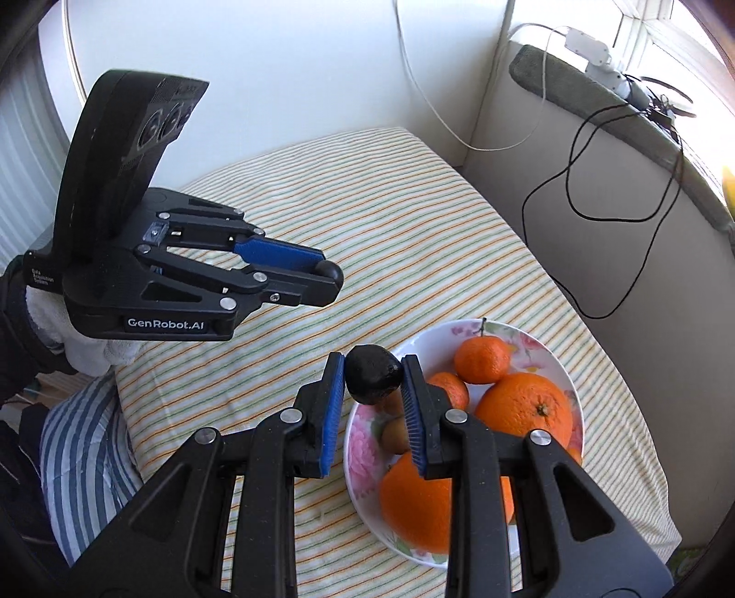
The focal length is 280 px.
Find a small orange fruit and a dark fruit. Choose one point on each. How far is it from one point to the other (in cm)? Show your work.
Small orange fruit: at (458, 393), depth ≈ 15.8 cm
Dark fruit: at (373, 372), depth ≈ 10.5 cm
Difference in the image plane ≈ 6.1 cm
Depth difference = 15.8 − 10.5 = 5.3 cm
Distance = √(difference in the image plane² + depth difference²) = √(6.1² + 5.3²) = 8.1 cm
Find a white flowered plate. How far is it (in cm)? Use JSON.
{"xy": [435, 345], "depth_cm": 19.1}
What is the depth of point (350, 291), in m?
0.24
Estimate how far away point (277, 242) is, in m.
0.16
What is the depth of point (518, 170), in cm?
43.0
